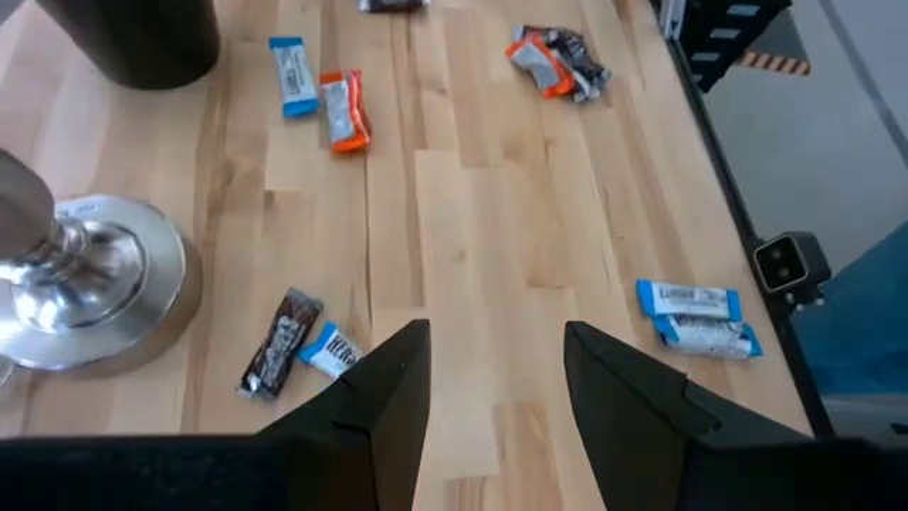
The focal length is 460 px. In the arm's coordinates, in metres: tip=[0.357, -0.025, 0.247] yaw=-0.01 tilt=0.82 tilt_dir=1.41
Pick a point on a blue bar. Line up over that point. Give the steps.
Blue bar: at (335, 352)
Going straight down, the gripper lands at: (420, 440)
Gap right in the picture ≈ -0.065 m
Gap up in the picture ≈ 0.056 m
Picture right, in the arm's axes = (cos(yaw), sin(yaw)) = (cos(-0.01), sin(-0.01)) = (1.000, -0.010)
Picture up, in the arm's axes = (-sin(yaw), cos(yaw)) = (0.010, 1.000)
Move = gap right × picture right + gap up × picture up = -0.065 × (1.000, -0.010) + 0.056 × (0.010, 1.000) = (-0.064, 0.057) m
Target = tip + move = (0.357, -0.025) + (-0.064, 0.057) = (0.293, 0.032) m
Length of the move = √((-0.064)² + 0.057²) = 0.086 m
Lined up before moving (within 0.02 m)? 0.086 ≥ 0.02, so no
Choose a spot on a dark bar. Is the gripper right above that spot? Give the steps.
Dark bar: at (280, 341)
Going straight down, the gripper lands at: (420, 440)
Gap right in the picture ≈ -0.105 m
Gap up in the picture ≈ 0.063 m
Picture right, in the arm's axes = (cos(yaw), sin(yaw)) = (cos(-0.01), sin(-0.01)) = (1.000, -0.010)
Picture up, in the arm's axes = (-sin(yaw), cos(yaw)) = (0.010, 1.000)
Move = gap right × picture right + gap up × picture up = -0.105 × (1.000, -0.010) + 0.063 × (0.010, 1.000) = (-0.104, 0.064) m
Target = tip + move = (0.357, -0.025) + (-0.104, 0.064) = (0.253, 0.039) m
Length of the move = √((-0.104)² + 0.064²) = 0.122 m
Lined up (within 0.02 m)? 0.122 ≥ 0.02, so no
